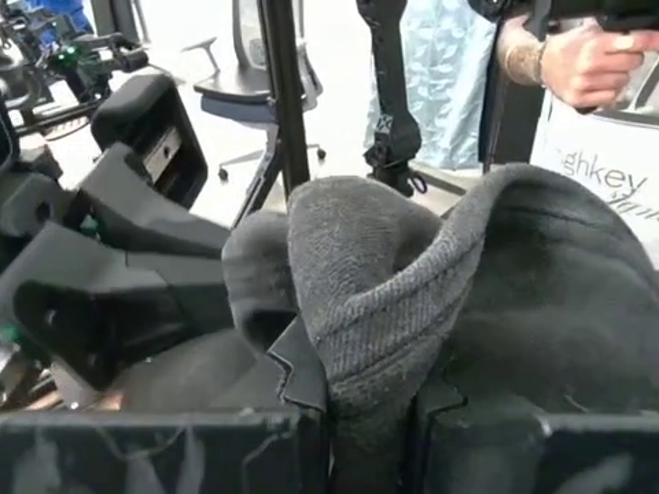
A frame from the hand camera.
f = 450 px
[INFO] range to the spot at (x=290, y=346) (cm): 7.7
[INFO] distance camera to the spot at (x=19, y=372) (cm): 14.0
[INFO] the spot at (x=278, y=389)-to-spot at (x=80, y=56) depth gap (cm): 148.9
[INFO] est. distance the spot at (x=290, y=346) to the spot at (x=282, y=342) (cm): 0.2
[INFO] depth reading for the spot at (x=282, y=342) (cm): 7.9
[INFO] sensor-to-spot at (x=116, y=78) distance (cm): 164.8
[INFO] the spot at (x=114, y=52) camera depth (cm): 149.8
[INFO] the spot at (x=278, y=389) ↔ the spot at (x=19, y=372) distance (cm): 12.3
